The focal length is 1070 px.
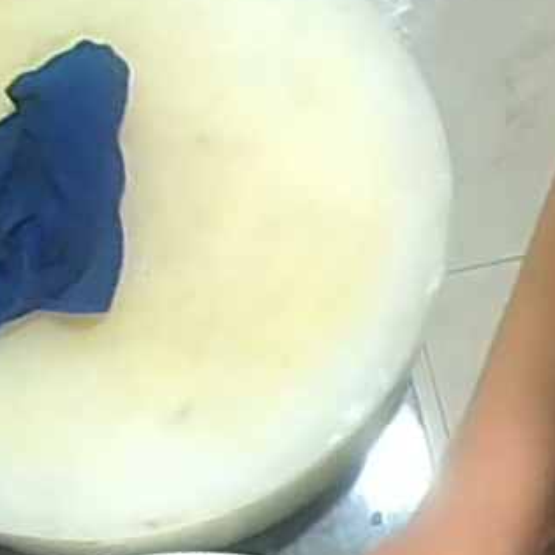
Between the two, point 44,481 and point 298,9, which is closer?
point 44,481

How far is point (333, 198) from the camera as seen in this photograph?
59.6 cm

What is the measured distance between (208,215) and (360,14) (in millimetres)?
145

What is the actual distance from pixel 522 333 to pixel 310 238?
0.638 feet

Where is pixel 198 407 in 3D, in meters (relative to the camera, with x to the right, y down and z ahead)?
(-0.040, 0.066, 0.542)

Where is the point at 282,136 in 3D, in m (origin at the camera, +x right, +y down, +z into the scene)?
(0.003, -0.077, 0.606)

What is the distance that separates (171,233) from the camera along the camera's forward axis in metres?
0.587

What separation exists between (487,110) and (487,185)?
0.134 m

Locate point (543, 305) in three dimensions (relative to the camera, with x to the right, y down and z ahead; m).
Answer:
(0.102, 0.011, 0.410)

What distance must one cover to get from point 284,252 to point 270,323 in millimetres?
43

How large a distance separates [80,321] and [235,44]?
18.0 centimetres

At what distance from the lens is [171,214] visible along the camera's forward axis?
0.590 metres

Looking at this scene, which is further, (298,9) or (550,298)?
(298,9)

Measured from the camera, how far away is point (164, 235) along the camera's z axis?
1.924ft

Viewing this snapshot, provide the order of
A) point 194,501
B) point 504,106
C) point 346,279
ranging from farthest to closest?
point 504,106 → point 346,279 → point 194,501

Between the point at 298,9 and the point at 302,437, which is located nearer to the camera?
the point at 302,437

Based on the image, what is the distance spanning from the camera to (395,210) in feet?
1.934

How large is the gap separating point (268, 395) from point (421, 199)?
0.453ft

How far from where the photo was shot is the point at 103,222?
0.567 metres

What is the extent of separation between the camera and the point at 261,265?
58.4 centimetres

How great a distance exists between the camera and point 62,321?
0.558 metres

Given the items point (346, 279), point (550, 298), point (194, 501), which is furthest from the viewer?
point (346, 279)

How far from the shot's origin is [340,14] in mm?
625
